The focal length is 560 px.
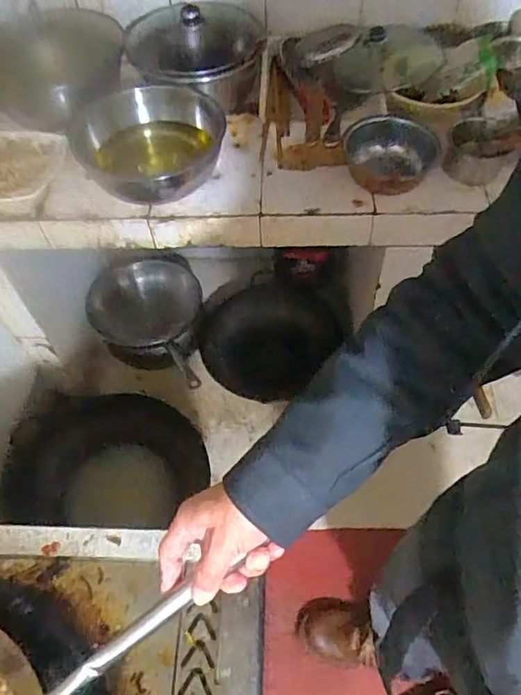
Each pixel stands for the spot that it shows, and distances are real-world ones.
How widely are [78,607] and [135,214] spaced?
0.64 metres

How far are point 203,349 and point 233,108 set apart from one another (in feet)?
2.34

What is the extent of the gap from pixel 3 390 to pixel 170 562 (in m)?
1.00

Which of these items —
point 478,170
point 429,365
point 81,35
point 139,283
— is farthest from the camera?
point 139,283

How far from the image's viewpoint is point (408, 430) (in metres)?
0.43

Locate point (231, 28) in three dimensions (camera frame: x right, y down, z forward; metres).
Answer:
(-0.061, -0.676, 1.182)

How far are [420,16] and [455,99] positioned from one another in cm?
26.4

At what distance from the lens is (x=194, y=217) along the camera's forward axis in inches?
38.82

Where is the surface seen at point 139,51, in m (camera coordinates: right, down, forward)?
(-0.246, -0.604, 1.139)

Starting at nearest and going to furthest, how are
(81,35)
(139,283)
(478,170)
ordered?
(478,170) < (81,35) < (139,283)

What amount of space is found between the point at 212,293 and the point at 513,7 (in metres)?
1.05

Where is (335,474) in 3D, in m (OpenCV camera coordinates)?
(0.057, 0.097, 0.428)

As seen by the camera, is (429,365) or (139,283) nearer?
(429,365)

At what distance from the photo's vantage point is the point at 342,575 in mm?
1284

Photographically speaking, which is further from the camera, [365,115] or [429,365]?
[365,115]

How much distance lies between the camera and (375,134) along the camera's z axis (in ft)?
3.41

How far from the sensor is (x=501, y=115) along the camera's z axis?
1.05 m

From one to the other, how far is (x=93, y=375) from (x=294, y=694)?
35.32 inches

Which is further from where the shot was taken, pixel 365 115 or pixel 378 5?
pixel 378 5

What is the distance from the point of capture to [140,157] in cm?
104.8

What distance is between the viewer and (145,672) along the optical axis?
63.0 cm

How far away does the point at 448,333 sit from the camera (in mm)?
400

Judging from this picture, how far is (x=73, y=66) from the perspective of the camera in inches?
46.16
